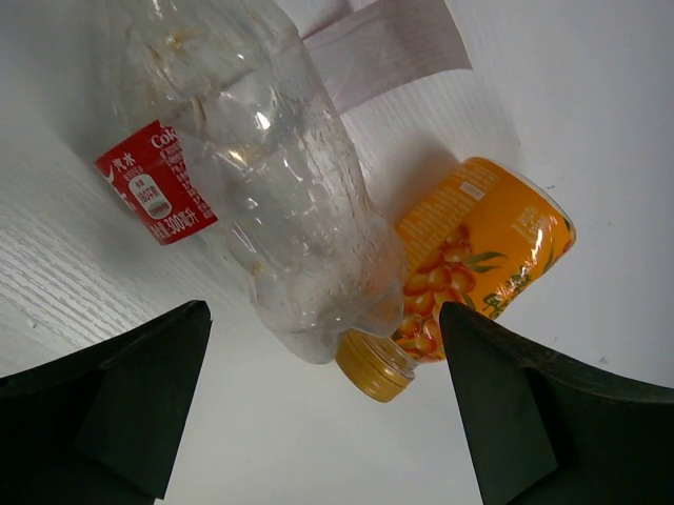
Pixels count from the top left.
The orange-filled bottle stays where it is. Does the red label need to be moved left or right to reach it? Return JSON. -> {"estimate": "right"}
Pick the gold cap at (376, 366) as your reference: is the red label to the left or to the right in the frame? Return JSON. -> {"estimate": "left"}
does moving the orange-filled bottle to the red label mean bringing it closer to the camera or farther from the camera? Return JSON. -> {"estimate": "closer"}
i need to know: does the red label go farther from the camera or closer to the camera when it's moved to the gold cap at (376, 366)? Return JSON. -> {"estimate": "farther"}
